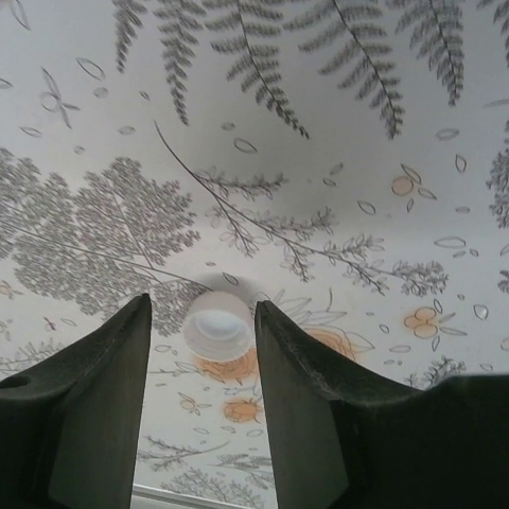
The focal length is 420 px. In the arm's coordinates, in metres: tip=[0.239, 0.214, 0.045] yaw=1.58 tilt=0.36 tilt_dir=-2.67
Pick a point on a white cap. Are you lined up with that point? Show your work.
White cap: pixel (220, 322)
Spot straight below the gripper: (217, 257)
Offset right in the image ≈ 0.002 m
Offset up in the image ≈ -0.032 m
Image right, in the arm's axes = (cos(yaw), sin(yaw)) = (cos(1.58), sin(1.58)) = (-0.009, 1.000)
Image up, in the arm's axes = (-sin(yaw), cos(yaw)) = (-1.000, -0.009)
Move = offset right × image right + offset up × image up = 0.002 × (-0.009, 1.000) + (-0.032) × (-1.000, -0.009) = (0.032, 0.002) m
New position = tip + move = (0.239, 0.214) + (0.032, 0.002) = (0.271, 0.216) m
Length of the move = √(0.032² + 0.002²) = 0.032 m
Lined up (within 0.02 m)? 0.032 ≥ 0.02, so no
